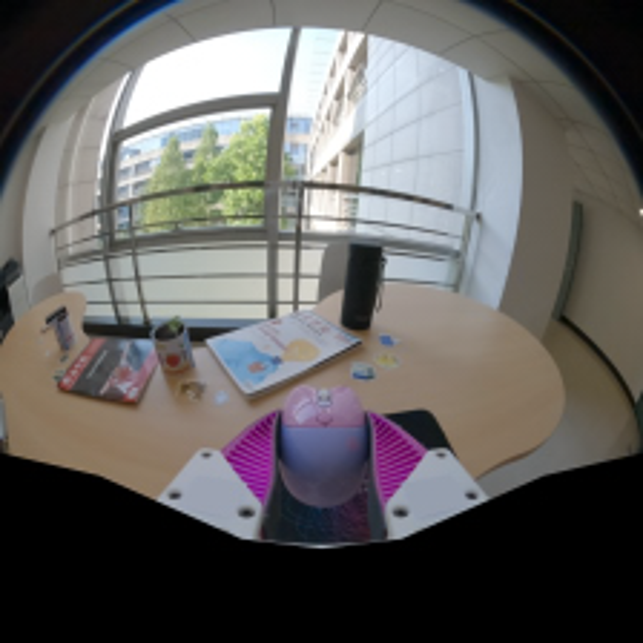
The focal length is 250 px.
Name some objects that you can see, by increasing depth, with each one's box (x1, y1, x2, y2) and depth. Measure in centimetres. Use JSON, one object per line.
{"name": "mug", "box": [152, 324, 195, 373], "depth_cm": 38.7}
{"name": "small sticker", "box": [178, 379, 207, 402], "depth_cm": 38.9}
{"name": "small sticker", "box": [350, 362, 376, 379], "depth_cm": 47.6}
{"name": "small sticker", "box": [373, 353, 399, 367], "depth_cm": 51.3}
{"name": "black cylindrical speaker", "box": [342, 244, 385, 330], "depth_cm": 54.5}
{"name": "gray chair", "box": [319, 241, 350, 301], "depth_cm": 127.0}

